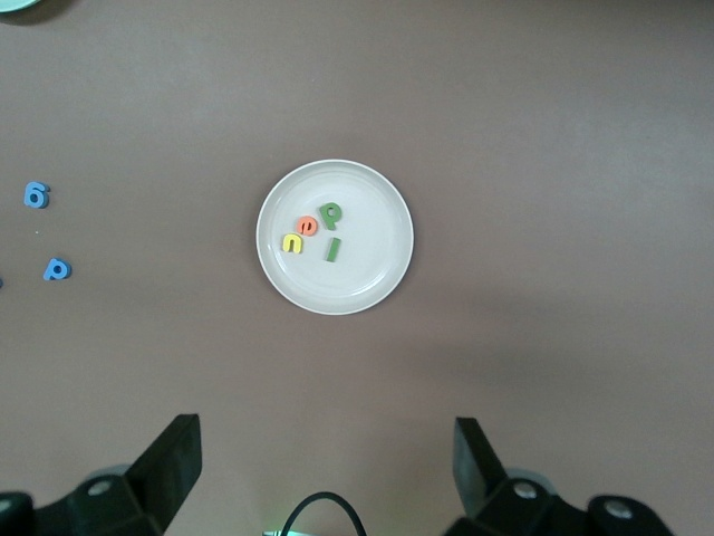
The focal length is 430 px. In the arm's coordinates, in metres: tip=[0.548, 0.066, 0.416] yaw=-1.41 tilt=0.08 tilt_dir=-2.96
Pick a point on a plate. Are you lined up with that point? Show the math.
Plate: pixel (338, 270)
Going straight down, the gripper lands at: (348, 253)
Offset right in the picture ≈ -0.013 m
Offset up in the picture ≈ -0.023 m
Picture right, in the arm's axes = (cos(yaw), sin(yaw)) = (cos(-1.41), sin(-1.41)) = (0.160, -0.987)
Picture up, in the arm's axes = (-sin(yaw), cos(yaw)) = (0.987, 0.160)
Move = offset right × picture right + offset up × picture up = -0.013 × (0.160, -0.987) + (-0.023) × (0.987, 0.160) = (-0.025, 0.009) m
New position = tip + move = (0.548, 0.066) + (-0.025, 0.009) = (0.523, 0.075) m
Length of the move = √((-0.025)² + 0.009²) = 0.027 m
Lined up (within 0.02 m)? 0.027 ≥ 0.02, so no
